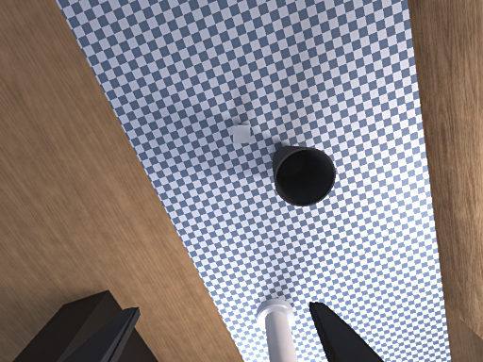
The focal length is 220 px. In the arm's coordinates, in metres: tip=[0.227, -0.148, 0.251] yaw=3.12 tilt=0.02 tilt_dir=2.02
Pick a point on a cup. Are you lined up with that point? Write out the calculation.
Cup: pixel (303, 174)
Going straight down, the gripper lands at: (233, 161)
Gap right in the picture: about 0.130 m
Gap up in the picture: about -0.025 m
Picture right, in the arm's axes = (cos(yaw), sin(yaw)) = (cos(3.12), sin(3.12)) = (-1.000, 0.022)
Picture up, in the arm's axes = (-sin(yaw), cos(yaw)) = (-0.022, -1.000)
Move = gap right * picture right + gap up * picture up = 0.130 * (-1.000, 0.022) + (-0.025) * (-0.022, -1.000) = (-0.129, 0.028) m
Goal = tip + move = (0.227, -0.148) + (-0.129, 0.028) = (0.098, -0.120) m
Length of the move = sqrt((-0.129)^2 + 0.028^2) = 0.132 m
Lined up (within 0.02 m)? 0.132 >= 0.02, so no
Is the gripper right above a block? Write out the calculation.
Block: pixel (241, 134)
Going straight down, the gripper lands at: (233, 161)
Gap right in the picture: about 0.018 m
Gap up in the picture: about 0.053 m
Picture right, in the arm's axes = (cos(yaw), sin(yaw)) = (cos(3.12), sin(3.12)) = (-1.000, 0.022)
Picture up, in the arm's axes = (-sin(yaw), cos(yaw)) = (-0.022, -1.000)
Move = gap right * picture right + gap up * picture up = 0.018 * (-1.000, 0.022) + 0.053 * (-0.022, -1.000) = (-0.019, -0.053) m
Goal = tip + move = (0.227, -0.148) + (-0.019, -0.053) = (0.208, -0.201) m
Length of the move = sqrt((-0.019)^2 + (-0.053)^2) = 0.056 m
Lined up (within 0.02 m)? 0.056 >= 0.02, so no
